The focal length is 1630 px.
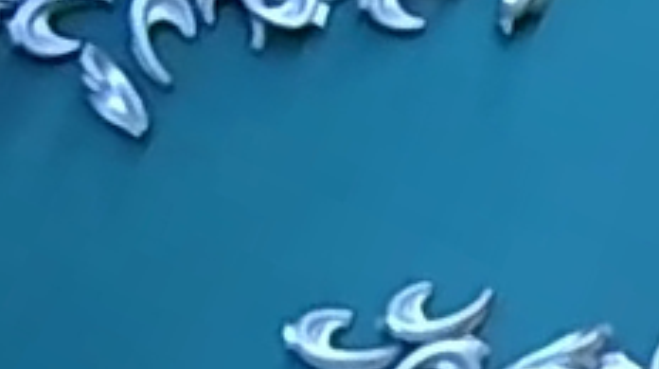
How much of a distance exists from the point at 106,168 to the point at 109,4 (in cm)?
3.4

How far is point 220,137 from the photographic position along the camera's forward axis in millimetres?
308

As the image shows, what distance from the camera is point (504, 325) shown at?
0.291 m

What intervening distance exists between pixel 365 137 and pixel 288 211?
20 millimetres

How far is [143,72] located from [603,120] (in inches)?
3.43

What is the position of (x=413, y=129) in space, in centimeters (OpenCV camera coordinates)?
(1.6, -1.0, 30.5)

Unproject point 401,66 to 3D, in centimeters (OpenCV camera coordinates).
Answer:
(1.4, -2.2, 30.9)

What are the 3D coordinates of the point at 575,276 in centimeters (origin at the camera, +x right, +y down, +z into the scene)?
(4.4, 1.7, 29.3)

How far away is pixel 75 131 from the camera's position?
12.16 inches

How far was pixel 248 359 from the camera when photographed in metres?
0.292

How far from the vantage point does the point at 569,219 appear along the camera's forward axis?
0.976 feet

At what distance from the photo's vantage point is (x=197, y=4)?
0.315m

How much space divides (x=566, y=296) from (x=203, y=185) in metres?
0.070

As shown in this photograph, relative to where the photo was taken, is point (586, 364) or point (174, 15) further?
point (174, 15)

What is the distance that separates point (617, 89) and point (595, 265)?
0.115 ft

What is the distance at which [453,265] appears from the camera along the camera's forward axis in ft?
0.970

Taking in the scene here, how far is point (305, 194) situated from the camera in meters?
0.303

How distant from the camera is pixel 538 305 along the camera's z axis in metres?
0.292

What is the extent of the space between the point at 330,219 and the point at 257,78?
0.032 metres
